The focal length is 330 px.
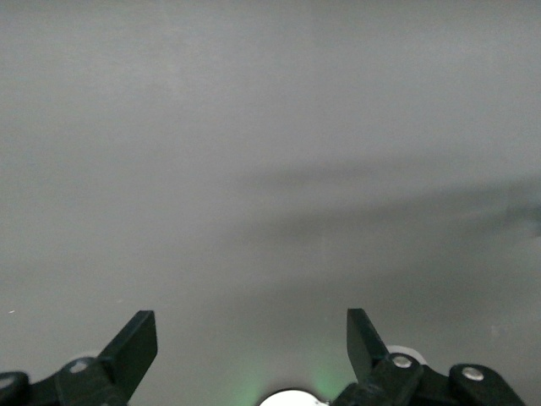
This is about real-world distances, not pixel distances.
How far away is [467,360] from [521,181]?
0.397 meters

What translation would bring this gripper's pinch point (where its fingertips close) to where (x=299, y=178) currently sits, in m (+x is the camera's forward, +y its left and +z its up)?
(0.385, -0.055, 0.110)

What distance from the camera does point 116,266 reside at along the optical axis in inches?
22.31

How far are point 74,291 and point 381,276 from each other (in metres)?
0.558

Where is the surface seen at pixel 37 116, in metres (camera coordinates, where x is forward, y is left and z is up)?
(0.485, 0.352, 0.135)

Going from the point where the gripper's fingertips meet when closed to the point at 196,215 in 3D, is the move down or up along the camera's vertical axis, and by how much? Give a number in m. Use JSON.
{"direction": "up", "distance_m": 0.048}

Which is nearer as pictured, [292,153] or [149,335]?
[149,335]

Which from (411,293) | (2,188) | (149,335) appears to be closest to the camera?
(149,335)

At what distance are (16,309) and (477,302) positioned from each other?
0.872m

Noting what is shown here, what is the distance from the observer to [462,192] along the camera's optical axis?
1.915 ft

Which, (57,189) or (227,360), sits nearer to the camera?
(57,189)

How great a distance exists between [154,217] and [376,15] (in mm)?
470

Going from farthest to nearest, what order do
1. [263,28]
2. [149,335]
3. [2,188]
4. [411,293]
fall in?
[411,293], [2,188], [263,28], [149,335]

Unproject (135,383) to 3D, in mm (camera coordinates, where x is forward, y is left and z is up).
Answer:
(130, 55, -71)

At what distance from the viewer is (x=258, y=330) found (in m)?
0.632

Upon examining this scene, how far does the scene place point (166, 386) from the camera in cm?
65.3

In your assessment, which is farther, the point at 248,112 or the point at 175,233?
the point at 175,233

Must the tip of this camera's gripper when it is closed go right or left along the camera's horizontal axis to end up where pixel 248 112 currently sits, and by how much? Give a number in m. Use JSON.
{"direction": "left", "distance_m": 0.027}

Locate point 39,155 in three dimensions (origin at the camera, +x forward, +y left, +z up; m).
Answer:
(0.501, 0.361, 0.079)

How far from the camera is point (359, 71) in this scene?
1.663ft

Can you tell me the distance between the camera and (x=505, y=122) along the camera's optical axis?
1.812ft

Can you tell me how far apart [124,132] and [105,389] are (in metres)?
0.480

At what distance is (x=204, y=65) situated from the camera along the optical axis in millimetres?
485

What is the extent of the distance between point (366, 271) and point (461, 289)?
207 mm

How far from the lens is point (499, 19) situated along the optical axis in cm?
50.3

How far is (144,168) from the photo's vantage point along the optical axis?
522 mm

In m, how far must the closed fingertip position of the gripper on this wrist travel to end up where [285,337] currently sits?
0.518
